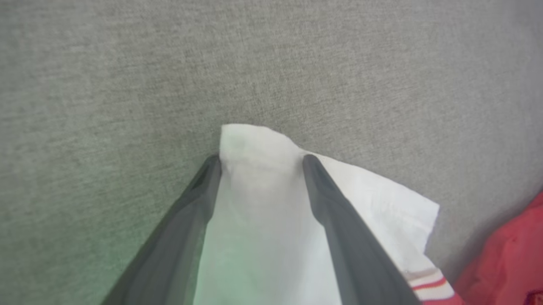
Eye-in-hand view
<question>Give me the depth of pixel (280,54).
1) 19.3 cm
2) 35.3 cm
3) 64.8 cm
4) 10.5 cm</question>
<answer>4</answer>
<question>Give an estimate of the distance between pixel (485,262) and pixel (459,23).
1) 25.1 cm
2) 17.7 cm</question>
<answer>2</answer>
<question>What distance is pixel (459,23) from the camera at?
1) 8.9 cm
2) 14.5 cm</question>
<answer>2</answer>
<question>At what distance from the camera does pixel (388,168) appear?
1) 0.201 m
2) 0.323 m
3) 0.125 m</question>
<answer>3</answer>
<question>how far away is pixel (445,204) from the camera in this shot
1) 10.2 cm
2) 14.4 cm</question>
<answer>2</answer>
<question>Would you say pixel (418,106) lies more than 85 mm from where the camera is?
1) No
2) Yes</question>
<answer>2</answer>
